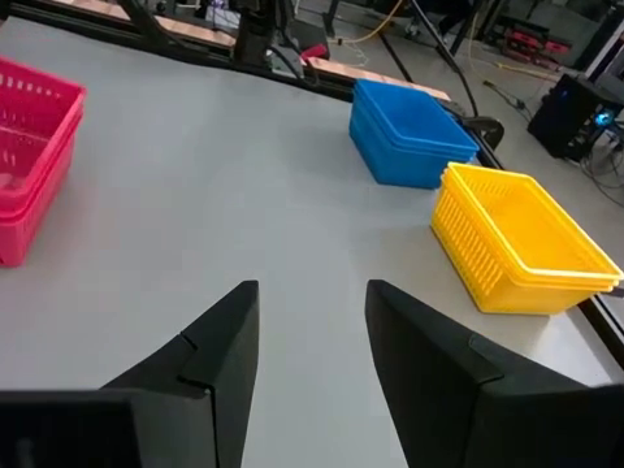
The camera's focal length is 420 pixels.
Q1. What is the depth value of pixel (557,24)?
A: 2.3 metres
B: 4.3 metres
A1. B

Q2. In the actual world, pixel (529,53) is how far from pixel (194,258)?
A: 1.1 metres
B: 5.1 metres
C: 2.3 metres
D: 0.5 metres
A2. B

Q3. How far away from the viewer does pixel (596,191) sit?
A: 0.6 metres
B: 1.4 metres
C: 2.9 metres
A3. C

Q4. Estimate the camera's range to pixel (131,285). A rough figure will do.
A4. 0.3 metres

